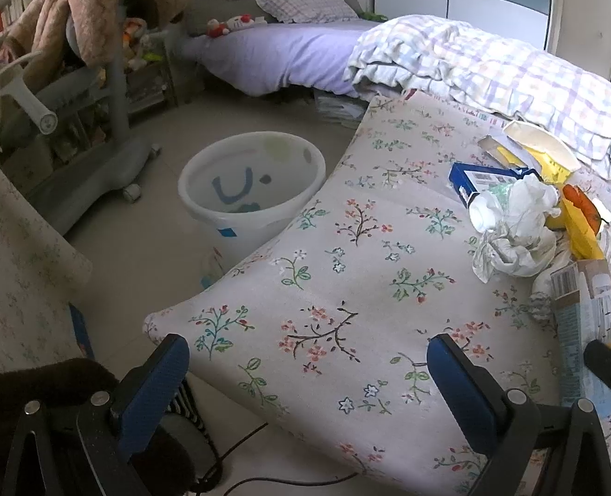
Q: How far away does the bin at (253, 188) sit from the point where this was shot? Reply in plain English.
A: The distance between the camera and the bin at (253, 188) comes out to 482 mm.
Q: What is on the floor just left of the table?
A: a white bin
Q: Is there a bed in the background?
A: yes
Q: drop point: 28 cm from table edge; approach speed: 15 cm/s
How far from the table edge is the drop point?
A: 28 cm
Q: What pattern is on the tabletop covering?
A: flowers on branches
